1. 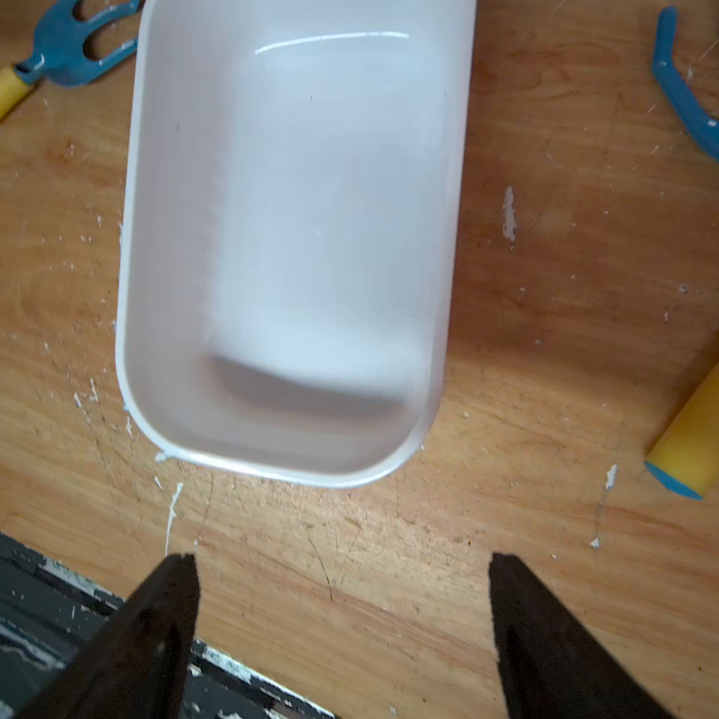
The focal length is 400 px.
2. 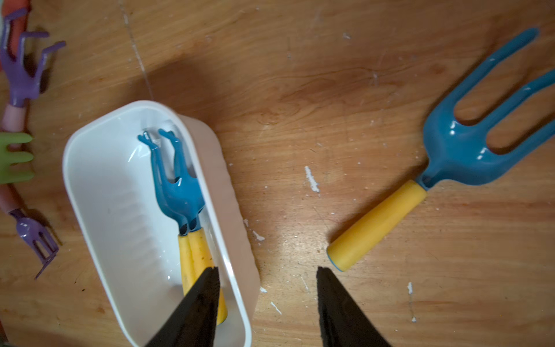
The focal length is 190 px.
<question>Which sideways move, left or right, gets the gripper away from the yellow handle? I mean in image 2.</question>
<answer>left</answer>
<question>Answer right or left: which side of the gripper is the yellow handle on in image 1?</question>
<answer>right</answer>
